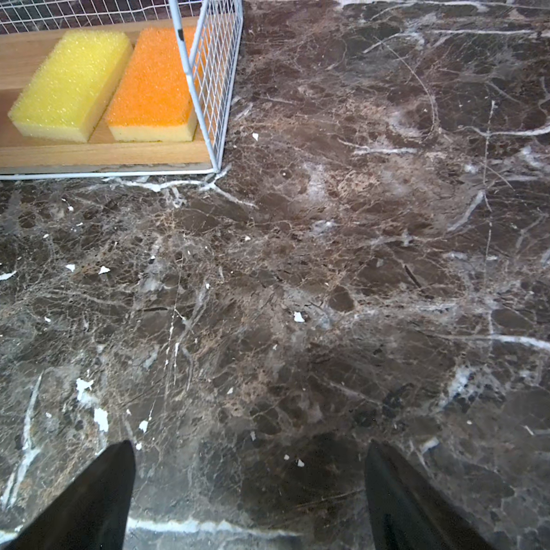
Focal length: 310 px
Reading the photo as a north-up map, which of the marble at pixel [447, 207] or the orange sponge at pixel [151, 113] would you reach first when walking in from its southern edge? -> the marble
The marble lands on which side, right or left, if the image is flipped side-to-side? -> left
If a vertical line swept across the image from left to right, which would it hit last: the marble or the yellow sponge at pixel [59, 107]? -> the marble
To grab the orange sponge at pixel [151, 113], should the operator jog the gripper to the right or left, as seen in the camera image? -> left
